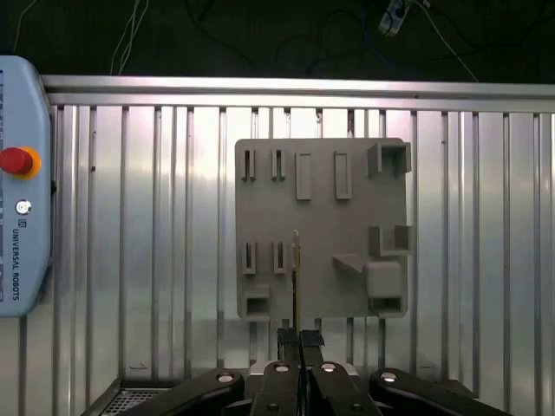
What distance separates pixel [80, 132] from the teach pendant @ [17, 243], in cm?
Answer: 14.7 cm.
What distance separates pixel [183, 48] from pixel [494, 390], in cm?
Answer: 132.7 cm.
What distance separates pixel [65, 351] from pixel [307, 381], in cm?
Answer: 40.7 cm.
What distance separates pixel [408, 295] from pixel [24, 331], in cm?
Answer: 47.2 cm.
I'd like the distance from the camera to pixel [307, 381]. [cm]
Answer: 12.4 cm.
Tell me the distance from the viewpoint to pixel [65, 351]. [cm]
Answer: 41.3 cm.
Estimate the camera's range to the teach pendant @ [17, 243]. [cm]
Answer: 38.0 cm.
